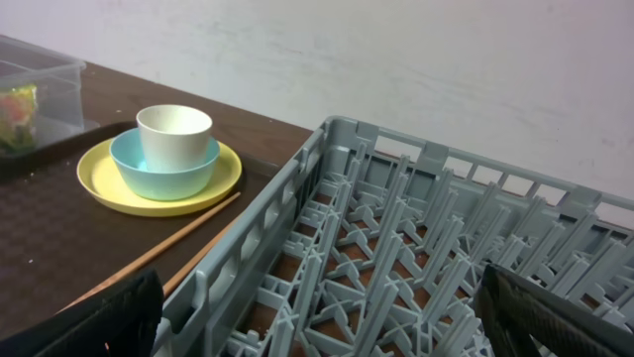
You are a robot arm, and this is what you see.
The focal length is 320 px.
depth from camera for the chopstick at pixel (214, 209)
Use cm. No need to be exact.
37
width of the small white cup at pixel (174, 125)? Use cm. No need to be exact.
7
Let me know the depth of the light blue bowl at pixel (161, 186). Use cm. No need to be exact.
34
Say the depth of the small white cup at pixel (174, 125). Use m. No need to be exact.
0.37
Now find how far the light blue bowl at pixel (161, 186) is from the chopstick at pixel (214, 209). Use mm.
61
